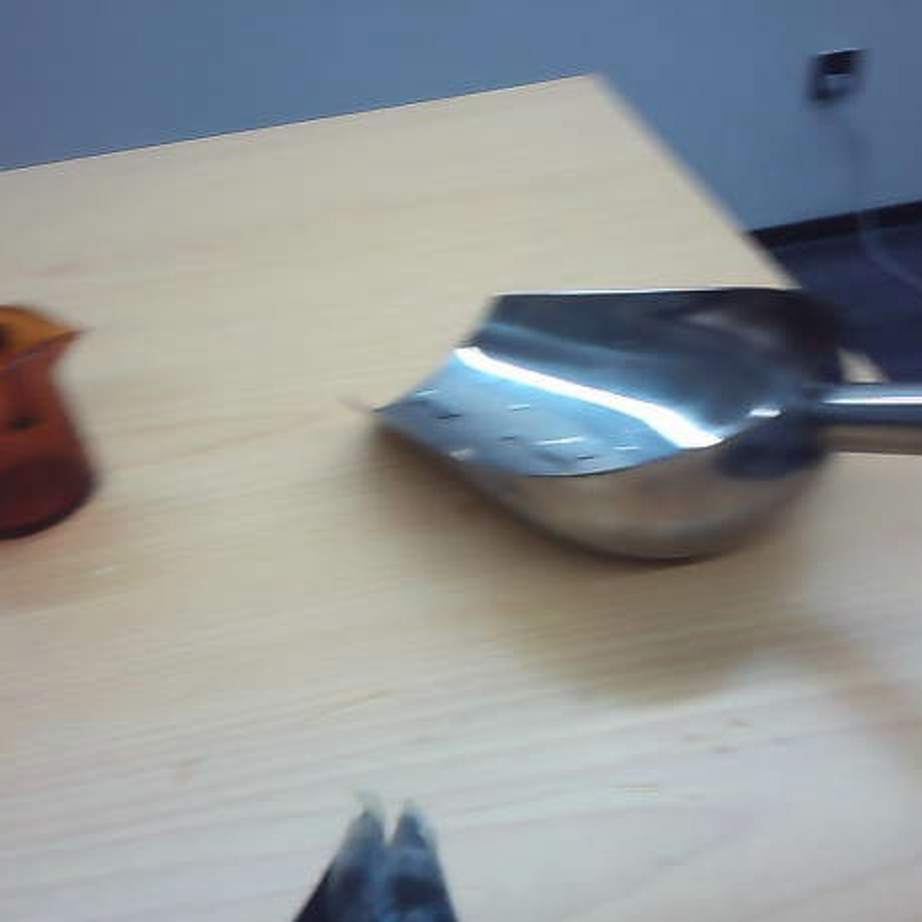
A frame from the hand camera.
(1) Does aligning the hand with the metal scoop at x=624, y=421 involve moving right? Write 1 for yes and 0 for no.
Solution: 1
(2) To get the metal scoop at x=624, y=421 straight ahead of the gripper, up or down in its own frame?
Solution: It's down.
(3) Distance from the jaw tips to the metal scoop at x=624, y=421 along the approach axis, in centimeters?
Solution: 21.8 centimeters more.
